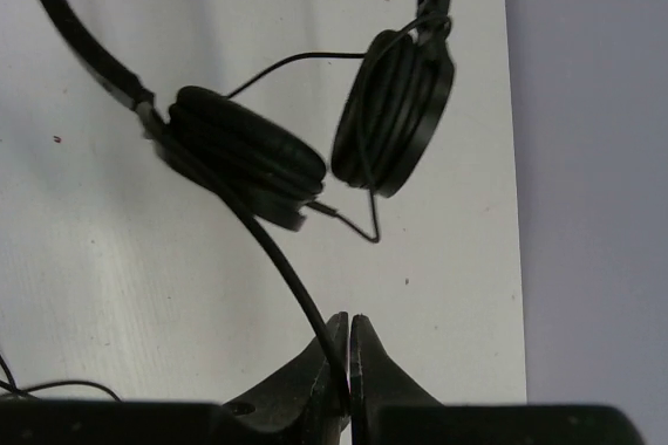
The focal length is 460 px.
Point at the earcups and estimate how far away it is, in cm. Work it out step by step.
Location: (246, 153)
Endpoints: (169, 108), (313, 198)
Size in the image = √((313 - 169)² + (198 - 108)²) = 170 px
Actual size ≈ 6.1 cm
Distance = focal length · actual size / size in the image = 460 · 6.1 / 170 = 16.5 cm
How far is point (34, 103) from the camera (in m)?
0.279
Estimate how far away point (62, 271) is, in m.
0.294
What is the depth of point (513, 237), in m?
0.614
